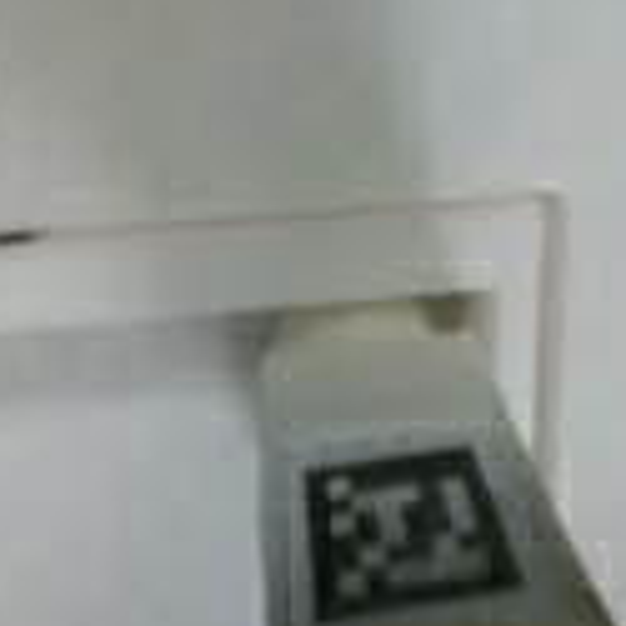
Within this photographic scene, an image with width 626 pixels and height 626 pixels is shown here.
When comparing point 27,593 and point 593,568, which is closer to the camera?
point 593,568

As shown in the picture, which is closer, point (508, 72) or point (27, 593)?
point (508, 72)

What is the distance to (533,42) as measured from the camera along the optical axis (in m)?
0.109

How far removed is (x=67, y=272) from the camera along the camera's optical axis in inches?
4.34

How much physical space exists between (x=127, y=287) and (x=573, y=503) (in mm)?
69

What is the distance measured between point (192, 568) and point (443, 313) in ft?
0.188

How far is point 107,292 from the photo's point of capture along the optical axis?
0.364 ft

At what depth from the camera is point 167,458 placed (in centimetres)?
14.3

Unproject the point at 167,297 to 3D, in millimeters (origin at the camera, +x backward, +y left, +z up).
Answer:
(-111, 20, 1)

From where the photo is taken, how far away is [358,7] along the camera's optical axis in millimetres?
106

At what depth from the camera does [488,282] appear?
113 millimetres

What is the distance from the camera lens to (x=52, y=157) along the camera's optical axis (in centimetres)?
10.8

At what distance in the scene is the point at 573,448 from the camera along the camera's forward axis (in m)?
0.119

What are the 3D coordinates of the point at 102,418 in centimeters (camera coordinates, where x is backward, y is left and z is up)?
(-14.1, 3.6, -1.0)

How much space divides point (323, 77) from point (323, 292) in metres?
0.017

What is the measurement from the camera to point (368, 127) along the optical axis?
0.109m

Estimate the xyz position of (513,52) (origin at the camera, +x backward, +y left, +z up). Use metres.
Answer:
(-0.109, -0.028, 0.020)

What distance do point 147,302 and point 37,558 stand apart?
4.9 cm

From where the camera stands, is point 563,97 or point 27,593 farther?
point 27,593

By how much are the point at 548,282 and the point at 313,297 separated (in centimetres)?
3.5

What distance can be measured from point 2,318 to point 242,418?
0.144 feet
